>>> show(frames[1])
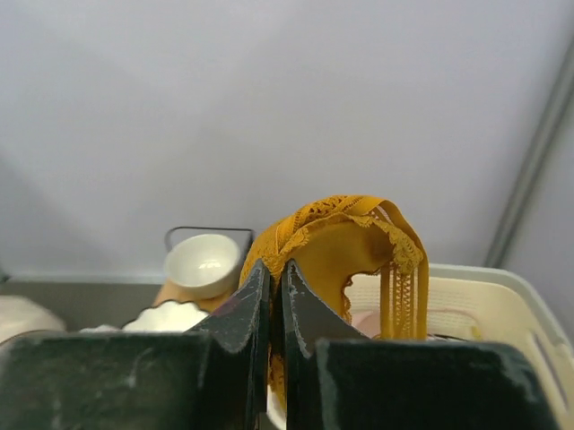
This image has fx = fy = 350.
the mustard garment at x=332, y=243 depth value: 6.6 inches
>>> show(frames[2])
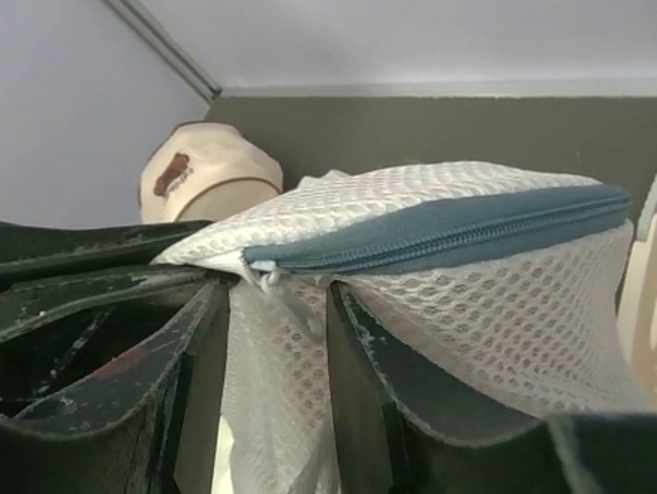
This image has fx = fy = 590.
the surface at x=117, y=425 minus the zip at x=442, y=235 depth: -3.0 inches
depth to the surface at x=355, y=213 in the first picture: 6.4 inches
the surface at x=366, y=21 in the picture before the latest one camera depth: 19.5 inches
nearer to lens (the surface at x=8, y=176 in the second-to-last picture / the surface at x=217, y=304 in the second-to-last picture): the surface at x=217, y=304 in the second-to-last picture
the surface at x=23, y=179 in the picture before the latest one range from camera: 28.3 inches
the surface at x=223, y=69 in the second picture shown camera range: 38.6 inches
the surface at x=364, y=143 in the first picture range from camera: 24.0 inches
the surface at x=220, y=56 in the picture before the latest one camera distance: 21.3 inches
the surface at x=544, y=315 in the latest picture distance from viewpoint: 6.2 inches
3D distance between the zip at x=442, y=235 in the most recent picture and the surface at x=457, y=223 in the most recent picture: 0.2 inches
